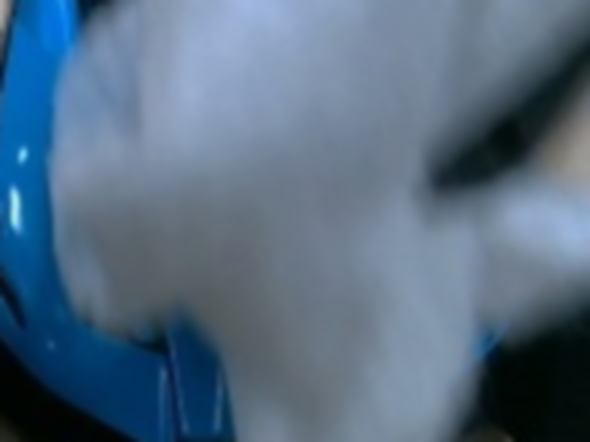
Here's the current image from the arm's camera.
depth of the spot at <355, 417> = 7.1 centimetres.
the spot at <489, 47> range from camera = 6.4 centimetres.
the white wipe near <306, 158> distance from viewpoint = 6.2 centimetres.
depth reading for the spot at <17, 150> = 8.3 centimetres.
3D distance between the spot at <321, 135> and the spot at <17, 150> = 3.8 centimetres.
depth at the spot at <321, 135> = 6.1 centimetres.
